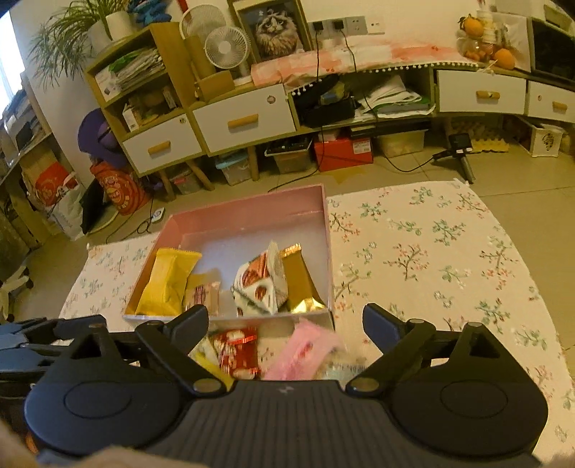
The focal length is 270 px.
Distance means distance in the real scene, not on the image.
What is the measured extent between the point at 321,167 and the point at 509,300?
3.040ft

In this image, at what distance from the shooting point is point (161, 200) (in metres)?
1.27

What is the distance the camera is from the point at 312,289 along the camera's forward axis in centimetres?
28.4

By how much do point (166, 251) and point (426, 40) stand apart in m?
1.28

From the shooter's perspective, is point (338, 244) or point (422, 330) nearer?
point (422, 330)

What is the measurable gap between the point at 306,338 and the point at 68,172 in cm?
178.3

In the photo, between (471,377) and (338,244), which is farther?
(338,244)

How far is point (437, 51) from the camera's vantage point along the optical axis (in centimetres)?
67.5

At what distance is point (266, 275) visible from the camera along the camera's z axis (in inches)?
10.20

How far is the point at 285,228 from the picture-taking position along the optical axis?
381mm

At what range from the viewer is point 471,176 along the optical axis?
0.77 metres

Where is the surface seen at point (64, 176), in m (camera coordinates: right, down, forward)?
(-1.352, -0.417, 1.177)

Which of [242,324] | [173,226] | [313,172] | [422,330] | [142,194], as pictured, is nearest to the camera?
[422,330]

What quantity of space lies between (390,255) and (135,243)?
0.45 m

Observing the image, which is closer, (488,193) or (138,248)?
(138,248)

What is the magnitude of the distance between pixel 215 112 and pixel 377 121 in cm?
60.6

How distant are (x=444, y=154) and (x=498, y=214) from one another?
0.32 metres

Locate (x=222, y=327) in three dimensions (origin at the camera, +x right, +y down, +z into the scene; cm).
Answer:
(-6.2, 8.2, 25.2)

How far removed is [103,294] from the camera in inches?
15.56

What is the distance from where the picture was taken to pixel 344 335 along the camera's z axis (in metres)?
0.25

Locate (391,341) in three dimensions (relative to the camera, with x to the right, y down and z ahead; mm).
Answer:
(43, 39, 97)

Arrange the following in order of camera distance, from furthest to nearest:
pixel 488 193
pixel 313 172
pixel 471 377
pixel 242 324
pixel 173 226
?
1. pixel 313 172
2. pixel 488 193
3. pixel 173 226
4. pixel 242 324
5. pixel 471 377

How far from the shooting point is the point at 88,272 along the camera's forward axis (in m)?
0.46
